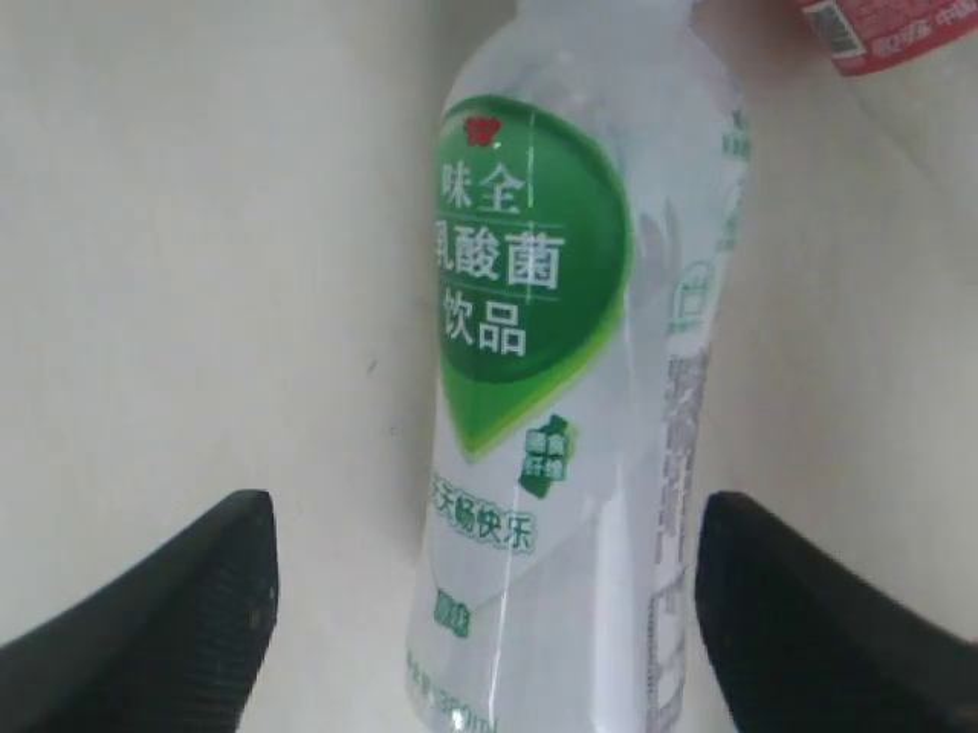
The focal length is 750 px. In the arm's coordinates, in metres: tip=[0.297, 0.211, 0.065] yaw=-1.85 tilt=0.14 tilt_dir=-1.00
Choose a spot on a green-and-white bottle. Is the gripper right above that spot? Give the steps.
Green-and-white bottle: at (566, 368)
Going straight down, the gripper lands at: (469, 469)
Offset right in the image ≈ 0.016 m
Offset up in the image ≈ 0.022 m
Image right, in the arm's axes = (cos(yaw), sin(yaw)) = (cos(-1.85), sin(-1.85)) = (-0.276, -0.961)
Image up, in the arm's axes = (-sin(yaw), cos(yaw)) = (0.961, -0.276)
Move = offset right · image right + offset up · image up = 0.016 · (-0.276, -0.961) + 0.022 · (0.961, -0.276) = (0.017, -0.021) m
Target = tip + move = (0.297, 0.211) + (0.017, -0.021) = (0.314, 0.190) m
Distance to move = √(0.017² + (-0.021)²) = 0.027 m
Lined up (within 0.02 m)? 0.027 ≥ 0.02, so no
